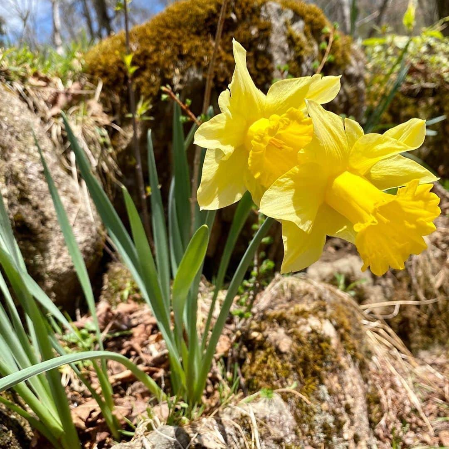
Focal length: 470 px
I'd like to know the width of the yellow daffodil at pixel (354,194). Measure in cm. Leave out the unit.
=> 8.5
